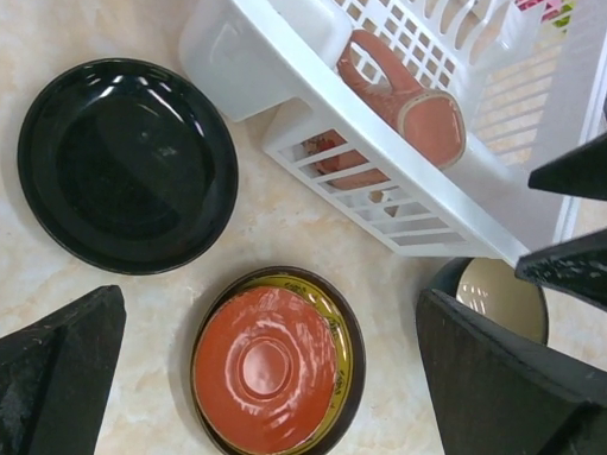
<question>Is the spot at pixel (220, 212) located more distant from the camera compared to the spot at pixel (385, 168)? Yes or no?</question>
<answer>yes</answer>
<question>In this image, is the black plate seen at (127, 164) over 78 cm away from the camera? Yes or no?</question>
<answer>no</answer>
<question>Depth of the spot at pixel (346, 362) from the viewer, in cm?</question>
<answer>roughly 41.5 cm</answer>
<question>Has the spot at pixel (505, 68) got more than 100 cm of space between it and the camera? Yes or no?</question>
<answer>no</answer>
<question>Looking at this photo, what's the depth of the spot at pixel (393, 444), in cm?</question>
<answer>roughly 45.0 cm</answer>
